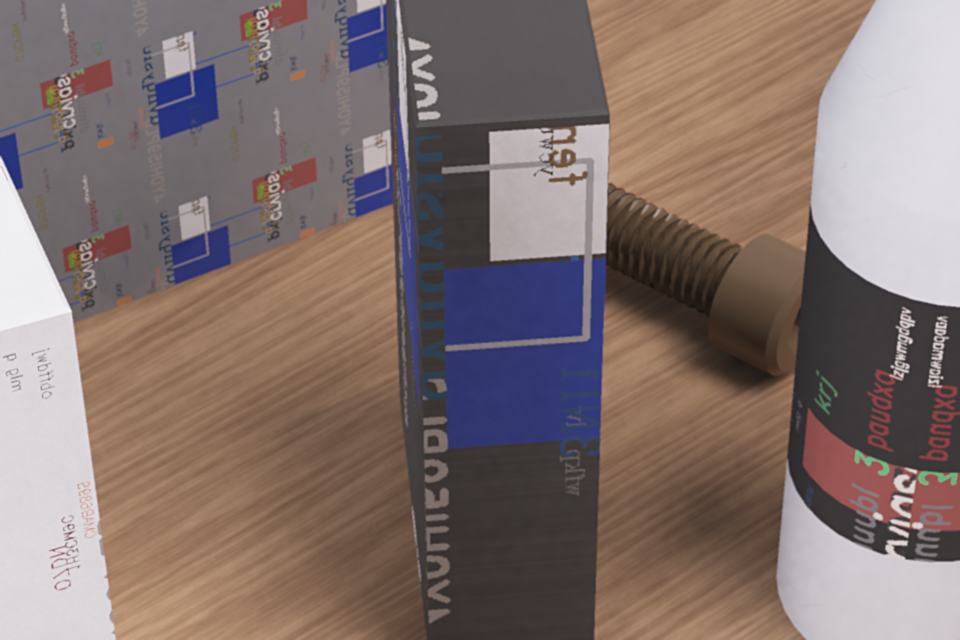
What distance is there between the bolt near [713, 278] and the spot at [803, 527]?
About 3.8 inches.

How far does the bolt near [713, 278] lie from the point of view of this shot?
Estimated at 29.3 inches.

Which of the two, the spot at [369, 153] or the spot at [803, 527], is further from the camera?
The spot at [369, 153] is further away.

Find the depth of the spot at [489, 521].
Around 25.6 inches.

What is the distance between the camera and the spot at [763, 159]?
Maybe 31.9 inches.

How do the spot at [581, 277] and the spot at [753, 309] compare, which is closer to the camera?
The spot at [581, 277] sits closer.

